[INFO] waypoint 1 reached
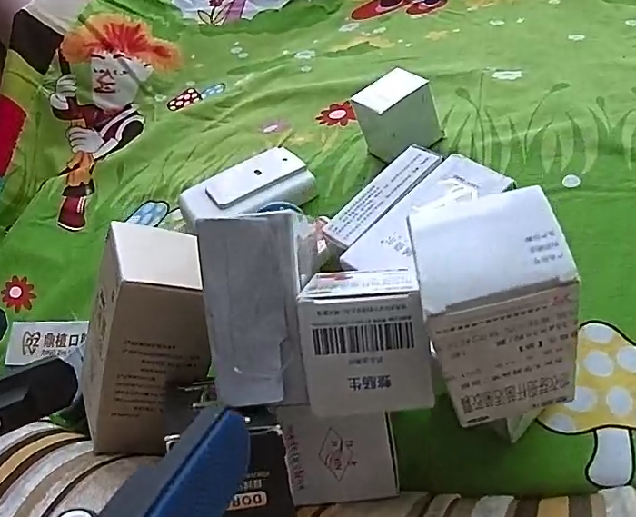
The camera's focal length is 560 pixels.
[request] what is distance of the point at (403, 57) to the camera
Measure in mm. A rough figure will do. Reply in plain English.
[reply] I'd estimate 440 mm.
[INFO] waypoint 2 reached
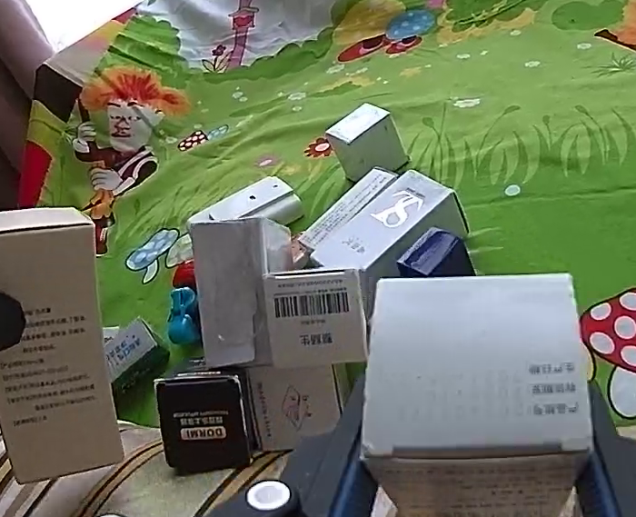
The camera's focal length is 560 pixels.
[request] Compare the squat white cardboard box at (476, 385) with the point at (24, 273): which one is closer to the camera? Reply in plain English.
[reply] The squat white cardboard box at (476, 385).
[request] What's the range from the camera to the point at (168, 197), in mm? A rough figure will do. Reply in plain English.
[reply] Estimated at 540 mm.
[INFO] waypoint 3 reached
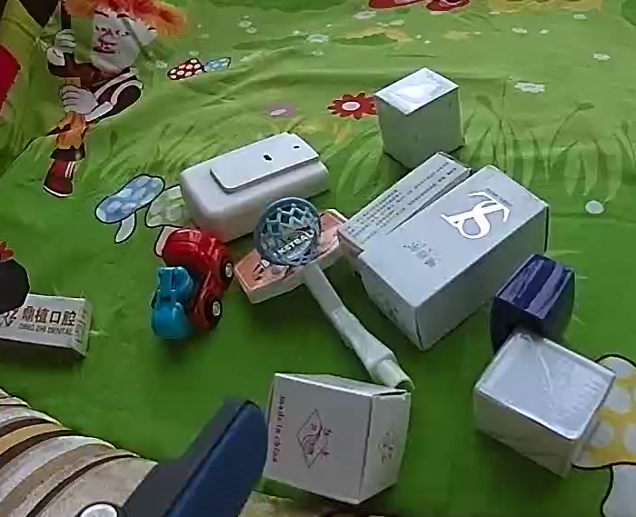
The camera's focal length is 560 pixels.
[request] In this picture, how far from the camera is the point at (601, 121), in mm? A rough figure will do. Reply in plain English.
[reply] Depth: 316 mm.
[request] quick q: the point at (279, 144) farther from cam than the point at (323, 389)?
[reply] yes
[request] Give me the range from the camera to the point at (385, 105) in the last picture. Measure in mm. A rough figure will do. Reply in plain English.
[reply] Looks like 312 mm.
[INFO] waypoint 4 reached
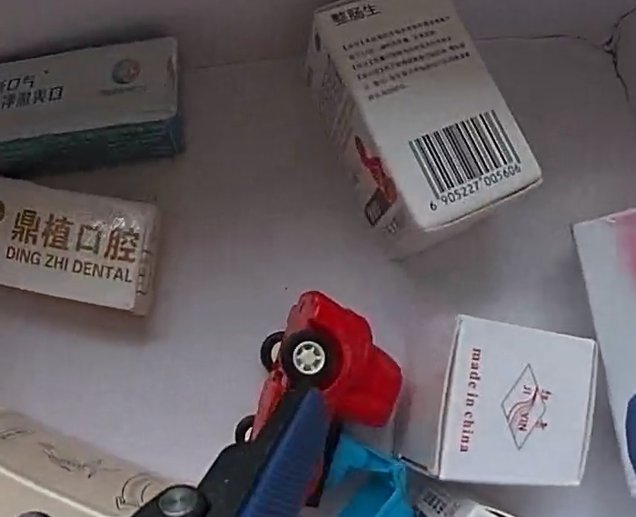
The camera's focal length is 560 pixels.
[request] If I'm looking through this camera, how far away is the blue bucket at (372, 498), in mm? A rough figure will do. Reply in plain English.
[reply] Around 142 mm.
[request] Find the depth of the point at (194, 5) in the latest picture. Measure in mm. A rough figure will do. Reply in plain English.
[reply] It's roughly 144 mm from the lens.
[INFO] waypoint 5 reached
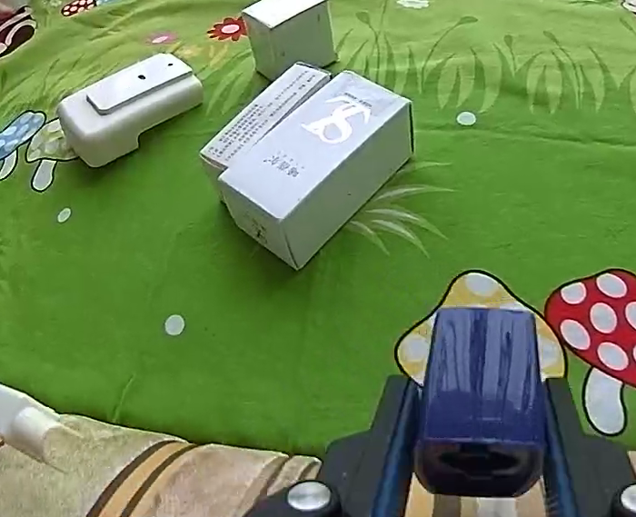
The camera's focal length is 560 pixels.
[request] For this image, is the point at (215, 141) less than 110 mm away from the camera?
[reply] no
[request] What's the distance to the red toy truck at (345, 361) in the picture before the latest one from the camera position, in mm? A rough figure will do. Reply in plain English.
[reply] Approximately 129 mm.
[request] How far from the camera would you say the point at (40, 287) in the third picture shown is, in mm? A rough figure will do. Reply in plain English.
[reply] That's 344 mm.
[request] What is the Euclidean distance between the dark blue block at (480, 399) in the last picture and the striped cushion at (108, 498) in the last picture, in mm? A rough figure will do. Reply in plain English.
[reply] Looks like 121 mm.
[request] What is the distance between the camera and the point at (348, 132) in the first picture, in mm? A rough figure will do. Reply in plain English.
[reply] Close to 391 mm.
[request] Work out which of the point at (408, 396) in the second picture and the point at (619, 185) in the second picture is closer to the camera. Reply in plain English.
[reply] That's the point at (408, 396) in the second picture.
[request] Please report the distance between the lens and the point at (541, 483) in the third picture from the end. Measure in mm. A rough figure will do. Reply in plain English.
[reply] Close to 197 mm.
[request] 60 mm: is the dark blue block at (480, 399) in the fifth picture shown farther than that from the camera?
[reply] yes
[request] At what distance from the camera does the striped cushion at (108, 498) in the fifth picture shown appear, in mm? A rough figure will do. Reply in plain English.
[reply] Looks like 151 mm.
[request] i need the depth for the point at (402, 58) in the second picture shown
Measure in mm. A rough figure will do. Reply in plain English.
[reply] Roughly 542 mm.
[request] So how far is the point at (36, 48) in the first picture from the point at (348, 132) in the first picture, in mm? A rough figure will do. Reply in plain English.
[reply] Best guess: 343 mm.
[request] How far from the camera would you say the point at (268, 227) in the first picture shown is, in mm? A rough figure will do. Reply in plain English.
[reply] Roughly 185 mm.
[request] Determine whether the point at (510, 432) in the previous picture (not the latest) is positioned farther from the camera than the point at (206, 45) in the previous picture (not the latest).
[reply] no
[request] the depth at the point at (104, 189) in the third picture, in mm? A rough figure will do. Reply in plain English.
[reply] It's 393 mm away.
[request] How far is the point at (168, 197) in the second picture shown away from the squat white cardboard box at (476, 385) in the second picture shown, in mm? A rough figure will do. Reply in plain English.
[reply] I get 489 mm.
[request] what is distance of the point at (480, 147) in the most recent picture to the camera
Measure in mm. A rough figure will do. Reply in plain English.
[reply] Close to 265 mm.
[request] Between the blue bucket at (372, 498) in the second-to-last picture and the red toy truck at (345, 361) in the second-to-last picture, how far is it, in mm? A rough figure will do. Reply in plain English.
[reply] Approximately 43 mm.
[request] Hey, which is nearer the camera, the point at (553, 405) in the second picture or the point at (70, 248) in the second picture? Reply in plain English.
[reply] The point at (553, 405) in the second picture is the nearer one.
